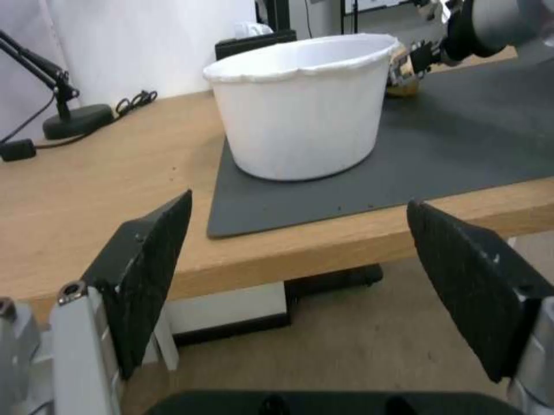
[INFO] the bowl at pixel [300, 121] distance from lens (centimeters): 26.6
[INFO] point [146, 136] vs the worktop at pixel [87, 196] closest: worktop at pixel [87, 196]
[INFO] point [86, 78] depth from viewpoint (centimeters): 77.6
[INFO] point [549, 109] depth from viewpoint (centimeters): 36.7
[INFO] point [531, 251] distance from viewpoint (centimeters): 130.7
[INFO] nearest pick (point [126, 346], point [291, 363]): point [126, 346]
